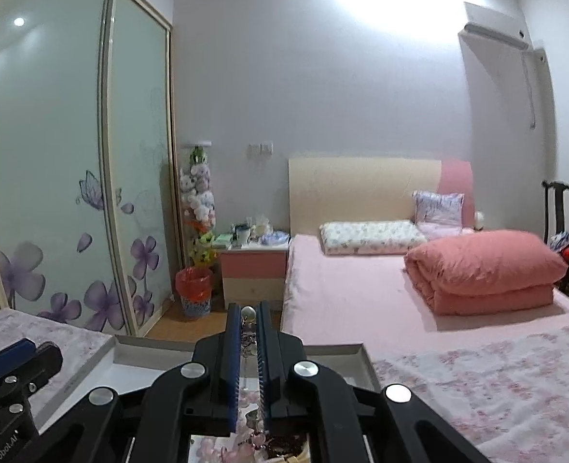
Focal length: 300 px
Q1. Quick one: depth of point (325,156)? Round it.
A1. 2.1 m

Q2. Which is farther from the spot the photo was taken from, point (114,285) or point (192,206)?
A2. point (192,206)

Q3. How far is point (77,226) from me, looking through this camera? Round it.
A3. 1.1 m

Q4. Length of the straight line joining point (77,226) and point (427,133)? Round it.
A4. 2.3 m

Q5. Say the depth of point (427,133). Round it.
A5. 2.0 m

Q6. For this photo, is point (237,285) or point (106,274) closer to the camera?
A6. point (106,274)

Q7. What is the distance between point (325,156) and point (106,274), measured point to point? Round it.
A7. 1.6 m

